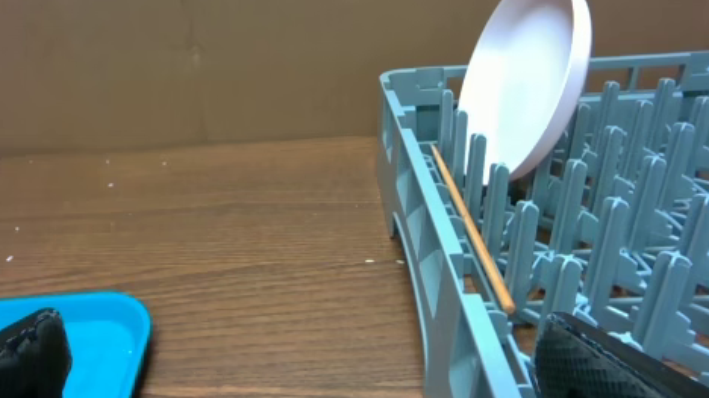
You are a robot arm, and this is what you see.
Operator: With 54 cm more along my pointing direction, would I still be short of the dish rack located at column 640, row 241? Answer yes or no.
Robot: No
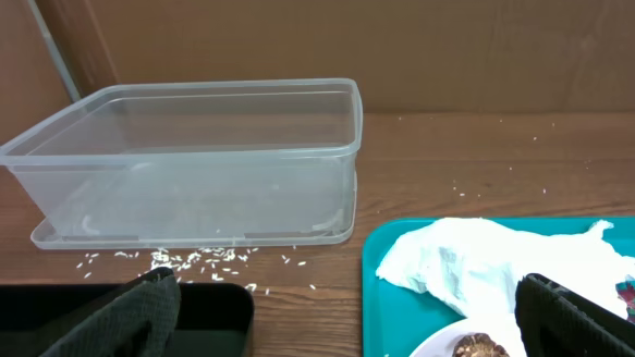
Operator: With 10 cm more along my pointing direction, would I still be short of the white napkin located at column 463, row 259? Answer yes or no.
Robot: Yes
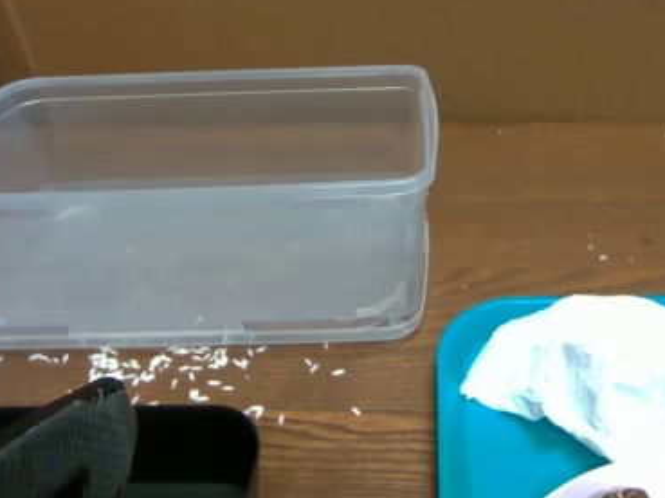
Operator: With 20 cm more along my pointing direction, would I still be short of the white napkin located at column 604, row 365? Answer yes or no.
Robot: No
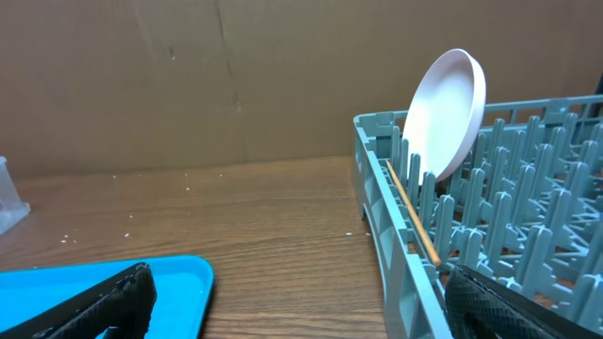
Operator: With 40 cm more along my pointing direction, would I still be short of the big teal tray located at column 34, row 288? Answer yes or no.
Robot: No
